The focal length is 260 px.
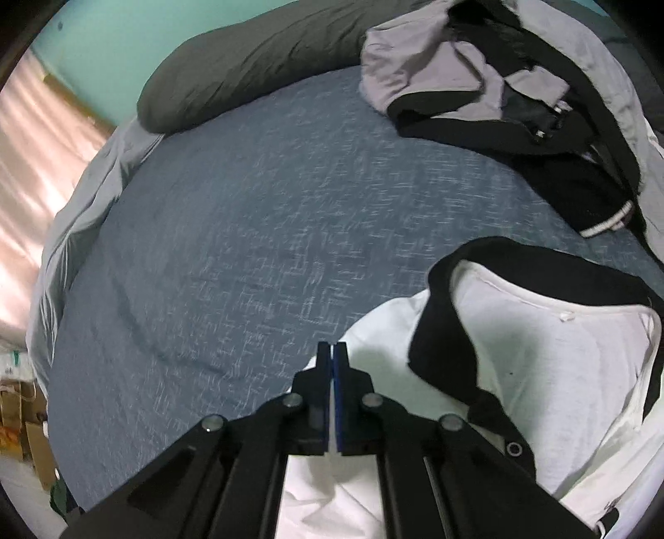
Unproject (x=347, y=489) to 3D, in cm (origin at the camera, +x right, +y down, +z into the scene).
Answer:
(1.1, 13.3, 12.5)

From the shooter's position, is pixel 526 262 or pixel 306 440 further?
pixel 526 262

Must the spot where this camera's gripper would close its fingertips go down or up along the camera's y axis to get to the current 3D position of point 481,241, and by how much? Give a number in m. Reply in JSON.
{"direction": "up", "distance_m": 0.062}

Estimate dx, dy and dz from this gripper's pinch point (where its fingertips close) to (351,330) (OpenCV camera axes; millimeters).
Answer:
(13, -5, 40)

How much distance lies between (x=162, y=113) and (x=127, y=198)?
0.906 ft

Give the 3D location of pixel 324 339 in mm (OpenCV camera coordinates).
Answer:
(-4, 42, 186)

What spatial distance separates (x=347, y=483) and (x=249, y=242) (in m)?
0.236

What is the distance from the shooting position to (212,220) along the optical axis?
11.96 inches

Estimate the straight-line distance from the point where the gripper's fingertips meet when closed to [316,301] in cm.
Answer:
7.6

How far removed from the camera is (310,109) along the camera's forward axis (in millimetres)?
350

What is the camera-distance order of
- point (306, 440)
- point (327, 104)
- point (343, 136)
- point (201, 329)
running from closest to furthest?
1. point (306, 440)
2. point (201, 329)
3. point (343, 136)
4. point (327, 104)

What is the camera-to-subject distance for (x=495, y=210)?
0.183 m

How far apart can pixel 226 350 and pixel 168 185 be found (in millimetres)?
435

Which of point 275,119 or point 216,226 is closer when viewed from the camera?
point 216,226

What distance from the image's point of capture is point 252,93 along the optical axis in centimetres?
43.0

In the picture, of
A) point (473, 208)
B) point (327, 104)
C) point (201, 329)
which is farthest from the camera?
point (327, 104)

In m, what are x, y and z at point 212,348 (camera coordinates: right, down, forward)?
(-0.112, 0.062, 0.219)

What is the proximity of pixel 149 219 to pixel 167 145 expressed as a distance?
15.86 inches

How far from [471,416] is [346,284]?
0.132 m

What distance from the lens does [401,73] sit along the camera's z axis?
244mm

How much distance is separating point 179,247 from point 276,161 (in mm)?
181

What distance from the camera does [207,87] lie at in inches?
16.48

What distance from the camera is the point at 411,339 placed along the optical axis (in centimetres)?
15.6

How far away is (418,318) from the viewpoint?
0.163 metres

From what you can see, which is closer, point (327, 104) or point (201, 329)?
point (201, 329)

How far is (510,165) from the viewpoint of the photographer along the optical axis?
0.618ft

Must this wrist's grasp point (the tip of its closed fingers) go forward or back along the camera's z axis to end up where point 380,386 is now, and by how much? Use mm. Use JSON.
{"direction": "forward", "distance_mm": 22}
